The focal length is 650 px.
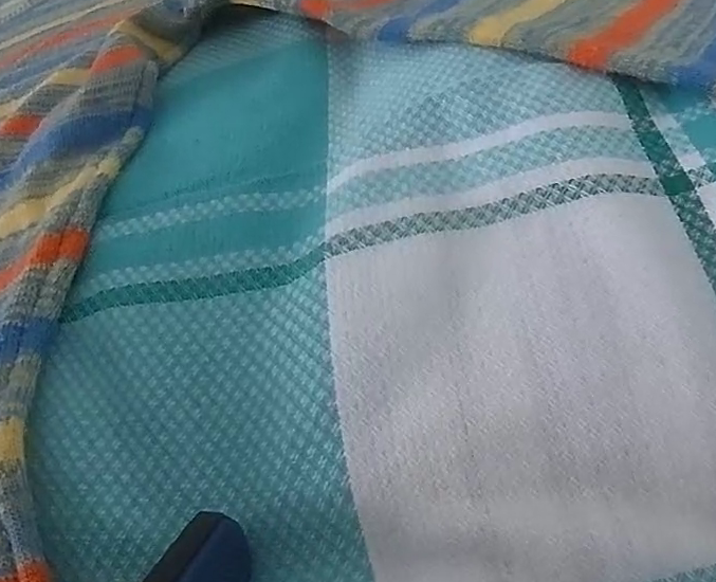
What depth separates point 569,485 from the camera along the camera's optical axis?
9.0 cm

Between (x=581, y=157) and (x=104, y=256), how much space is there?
11.4cm

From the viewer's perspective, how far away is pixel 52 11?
0.958 ft

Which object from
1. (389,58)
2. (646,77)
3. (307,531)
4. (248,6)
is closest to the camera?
(307,531)

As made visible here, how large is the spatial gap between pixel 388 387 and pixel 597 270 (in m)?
0.04

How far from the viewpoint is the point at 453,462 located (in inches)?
3.79

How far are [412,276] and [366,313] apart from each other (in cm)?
1.2

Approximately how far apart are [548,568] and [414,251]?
67 mm

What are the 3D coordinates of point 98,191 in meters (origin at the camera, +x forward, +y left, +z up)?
(0.166, 0.071, 0.027)

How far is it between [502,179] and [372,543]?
0.08 metres

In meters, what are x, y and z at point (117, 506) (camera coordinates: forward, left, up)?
(0.105, 0.044, -0.036)

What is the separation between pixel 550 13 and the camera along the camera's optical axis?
0.17 m

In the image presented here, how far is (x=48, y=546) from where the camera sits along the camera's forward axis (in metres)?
0.10

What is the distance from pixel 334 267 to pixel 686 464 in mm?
75

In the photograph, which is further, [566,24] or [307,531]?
[566,24]

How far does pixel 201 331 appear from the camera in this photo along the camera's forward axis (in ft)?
0.41

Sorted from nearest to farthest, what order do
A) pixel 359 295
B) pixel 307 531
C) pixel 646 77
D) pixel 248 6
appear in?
pixel 307 531 < pixel 359 295 < pixel 646 77 < pixel 248 6

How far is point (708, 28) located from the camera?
15.9 centimetres

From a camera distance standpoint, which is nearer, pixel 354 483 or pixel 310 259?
pixel 354 483

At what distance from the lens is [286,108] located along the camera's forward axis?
0.17 meters

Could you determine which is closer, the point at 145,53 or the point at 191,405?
the point at 191,405

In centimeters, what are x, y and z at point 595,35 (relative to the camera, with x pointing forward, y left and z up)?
(16.3, -6.3, 7.2)

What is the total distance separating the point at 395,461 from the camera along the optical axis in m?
0.10
